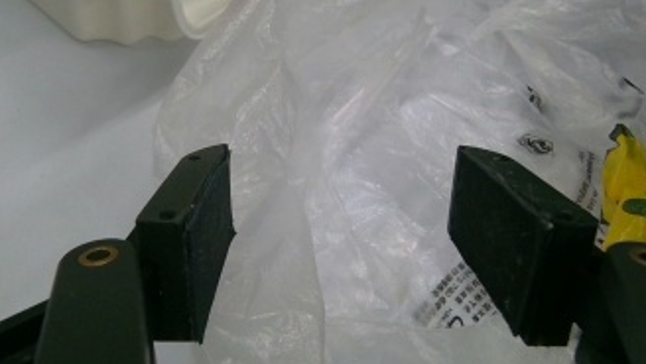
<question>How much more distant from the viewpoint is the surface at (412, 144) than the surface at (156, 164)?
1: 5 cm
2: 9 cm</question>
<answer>1</answer>
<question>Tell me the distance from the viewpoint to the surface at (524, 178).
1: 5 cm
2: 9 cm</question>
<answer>2</answer>
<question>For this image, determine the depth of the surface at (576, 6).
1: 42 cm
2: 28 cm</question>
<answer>2</answer>
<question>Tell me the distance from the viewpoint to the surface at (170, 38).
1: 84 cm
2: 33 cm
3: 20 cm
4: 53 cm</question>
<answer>3</answer>
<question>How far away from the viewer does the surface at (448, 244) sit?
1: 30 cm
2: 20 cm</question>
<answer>2</answer>
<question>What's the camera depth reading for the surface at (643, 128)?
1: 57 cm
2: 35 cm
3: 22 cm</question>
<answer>3</answer>
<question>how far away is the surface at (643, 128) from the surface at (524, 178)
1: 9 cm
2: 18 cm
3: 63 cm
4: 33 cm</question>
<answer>2</answer>
